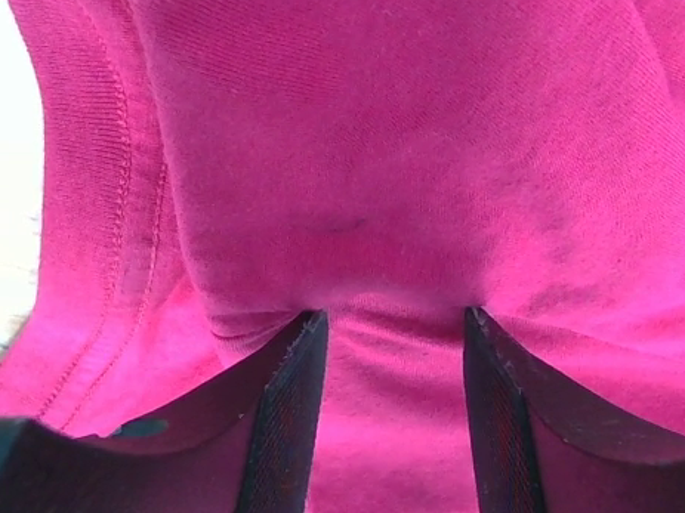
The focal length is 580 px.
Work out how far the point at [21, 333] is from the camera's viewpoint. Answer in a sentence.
The distance between the camera and the point at [21, 333] comes out to 15.0 cm.
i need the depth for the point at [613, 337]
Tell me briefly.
The depth of the point at [613, 337] is 14.8 cm.
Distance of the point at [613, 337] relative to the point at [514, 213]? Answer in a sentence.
As the crow flies, the point at [514, 213] to the point at [613, 337] is 5.4 cm.
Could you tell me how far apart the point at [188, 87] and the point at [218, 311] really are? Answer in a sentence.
The distance of the point at [188, 87] from the point at [218, 311] is about 5.2 cm.
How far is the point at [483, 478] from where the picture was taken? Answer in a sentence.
The point at [483, 478] lies at roughly 11.1 cm from the camera.
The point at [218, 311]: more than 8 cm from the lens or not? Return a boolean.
true
